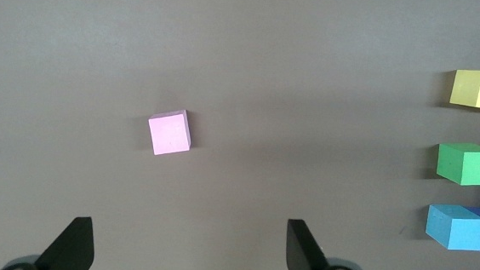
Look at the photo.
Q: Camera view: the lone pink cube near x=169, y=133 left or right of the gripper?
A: left
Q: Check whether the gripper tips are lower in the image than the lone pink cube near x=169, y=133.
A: yes
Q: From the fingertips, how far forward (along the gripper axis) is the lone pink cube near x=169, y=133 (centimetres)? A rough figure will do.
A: 39 cm
